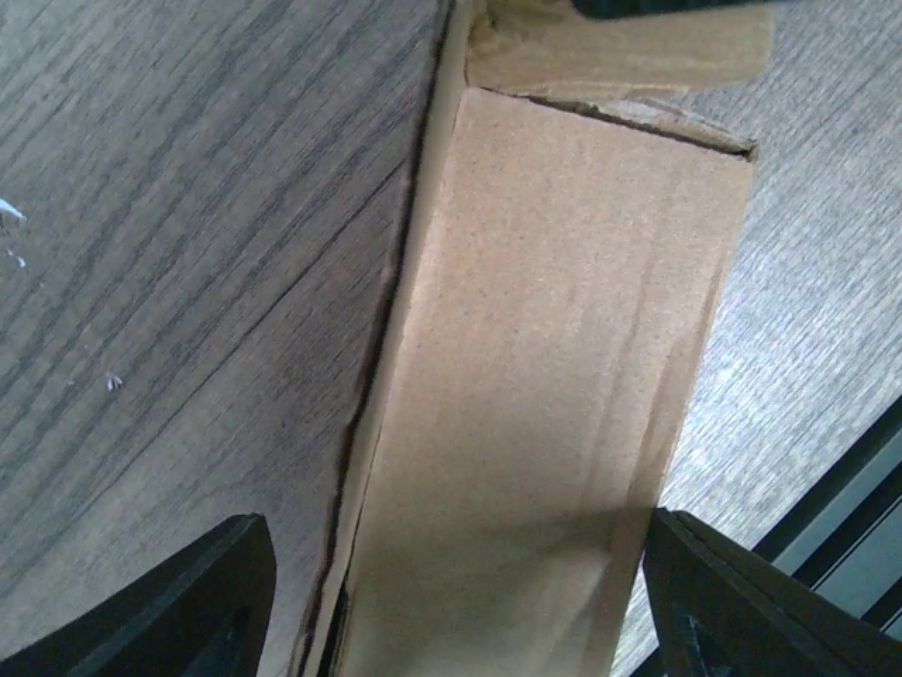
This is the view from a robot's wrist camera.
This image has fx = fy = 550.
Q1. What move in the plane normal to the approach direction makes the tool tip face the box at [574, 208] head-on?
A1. 1.6 centimeters right, then 5.6 centimeters up

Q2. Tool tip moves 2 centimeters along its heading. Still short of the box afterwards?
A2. nope

